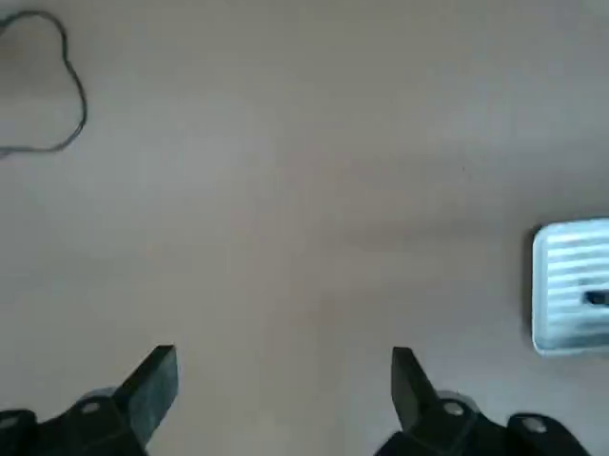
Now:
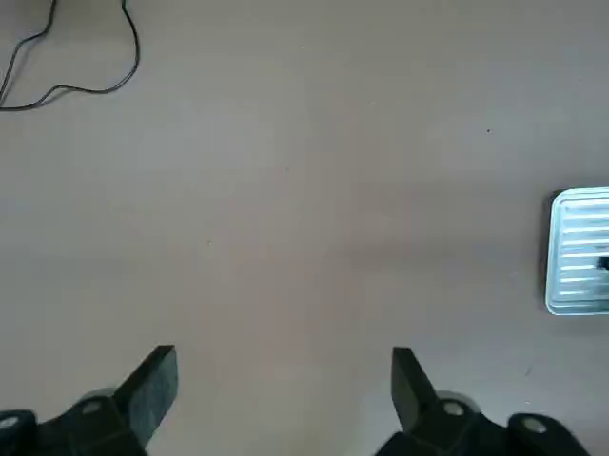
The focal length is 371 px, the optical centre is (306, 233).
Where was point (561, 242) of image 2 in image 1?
[547, 278]
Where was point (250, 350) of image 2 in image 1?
[229, 406]
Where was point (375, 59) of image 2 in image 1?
[339, 100]
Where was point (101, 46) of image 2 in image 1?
[45, 100]
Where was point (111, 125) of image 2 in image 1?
[63, 183]
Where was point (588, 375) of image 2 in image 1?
[581, 411]
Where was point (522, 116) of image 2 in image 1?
[498, 152]
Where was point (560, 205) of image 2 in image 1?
[543, 240]
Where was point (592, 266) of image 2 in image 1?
[579, 302]
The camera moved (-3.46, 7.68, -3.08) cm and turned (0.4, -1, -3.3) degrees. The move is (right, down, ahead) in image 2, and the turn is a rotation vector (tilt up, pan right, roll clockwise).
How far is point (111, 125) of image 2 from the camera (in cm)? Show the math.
Same point in image 1: (63, 183)
Lens distortion: small
Without the rotation = (63, 183) rotated by (-0.4, 1, 3.3) degrees = (76, 173)
Shift in y = 173 - 125 = 48 px
Pixels from centre = 173 - 233 = -60 px
Depth = (focal length × move down - pixels from centre × move ahead) / shift = (371 × 7.68 - (-60) × (-3.08)) / 48 = (2849.28 - 184.8) / 48 = 2664.48 / 48 = 55.5 cm
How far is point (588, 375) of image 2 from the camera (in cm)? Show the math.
Same point in image 1: (581, 411)
Lens distortion: small
Without the rotation = (581, 411) rotated by (-0.4, 1, 3.3) degrees = (581, 433)
Shift in y = 433 - 375 = 58 px
Pixels from centre = 433 - 233 = 200 px
Depth = (focal length × move down - pixels from centre × move ahead) / shift = (371 × 7.68 - 200 × (-3.08)) / 58 = (2849.28 - (-616)) / 58 = 3465.28 / 58 = 59.7 cm
